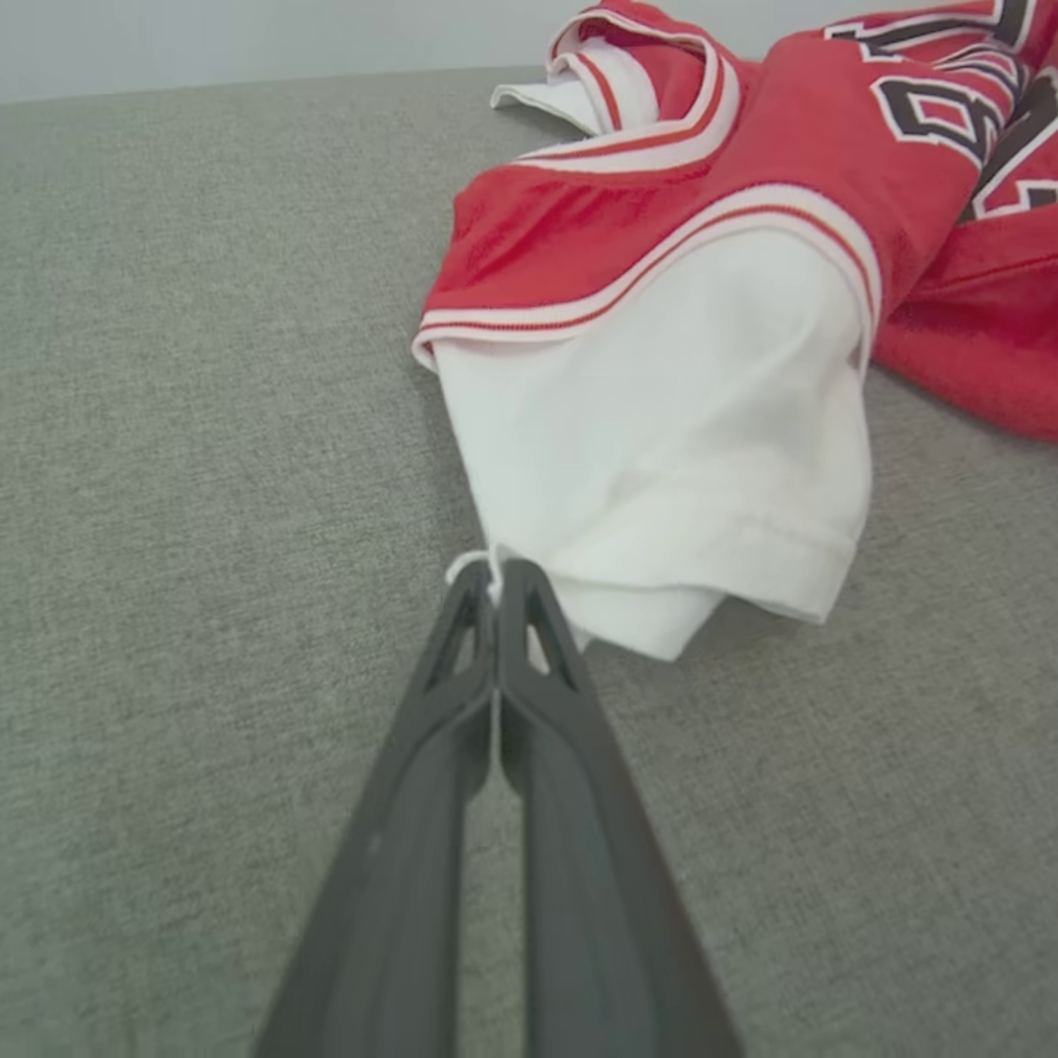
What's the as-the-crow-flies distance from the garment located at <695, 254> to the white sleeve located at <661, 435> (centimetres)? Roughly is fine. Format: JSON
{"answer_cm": 5}
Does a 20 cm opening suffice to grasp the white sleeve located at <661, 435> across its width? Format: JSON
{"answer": true}
